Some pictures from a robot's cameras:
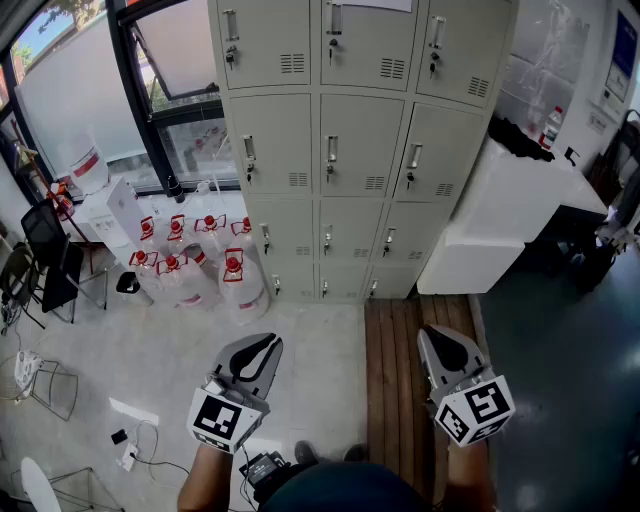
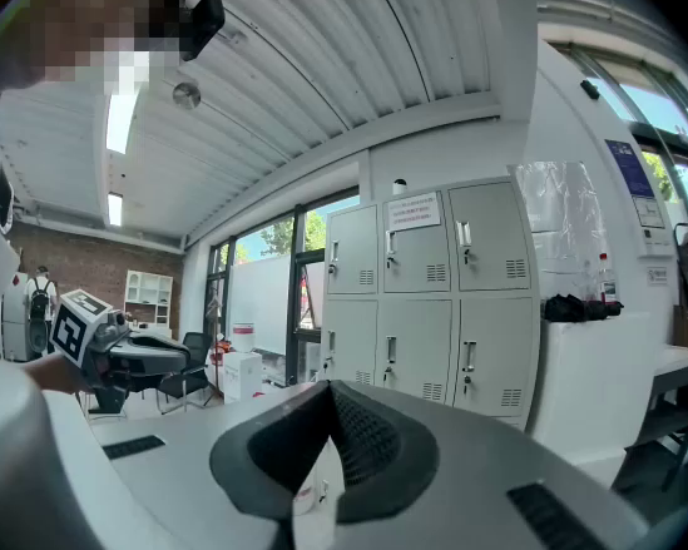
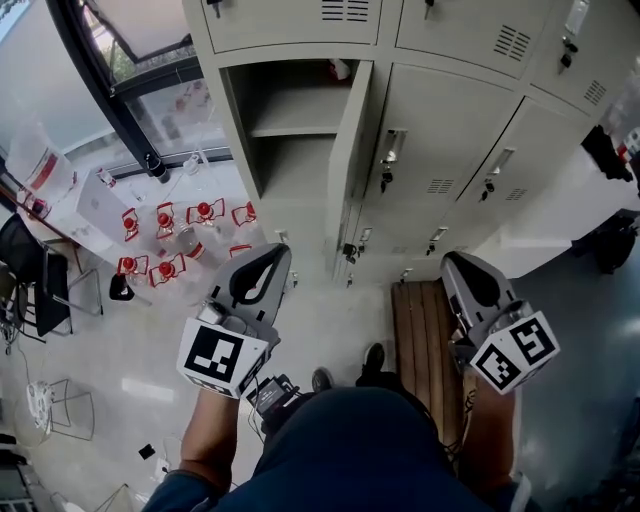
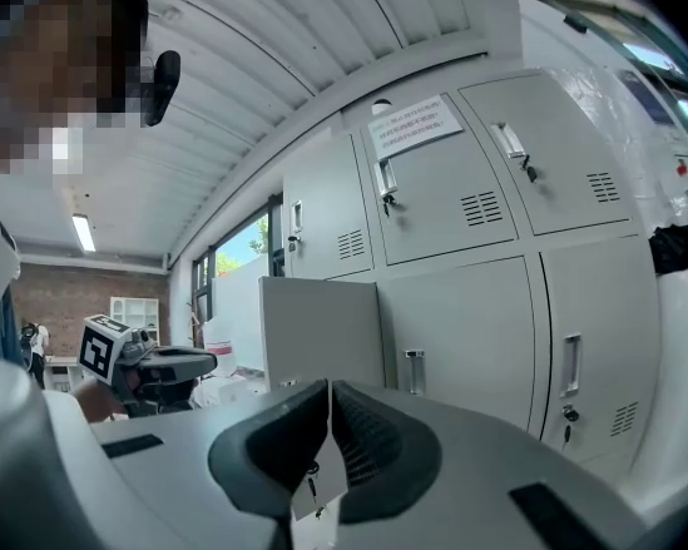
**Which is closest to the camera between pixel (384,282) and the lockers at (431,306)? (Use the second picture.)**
lockers at (431,306)

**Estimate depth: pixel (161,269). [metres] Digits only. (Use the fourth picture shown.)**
3.01

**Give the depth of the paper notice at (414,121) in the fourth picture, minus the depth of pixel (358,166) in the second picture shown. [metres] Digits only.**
-1.26

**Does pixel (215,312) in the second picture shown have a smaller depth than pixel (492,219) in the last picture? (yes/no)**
no

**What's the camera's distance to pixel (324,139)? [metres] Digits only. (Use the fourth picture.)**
1.34

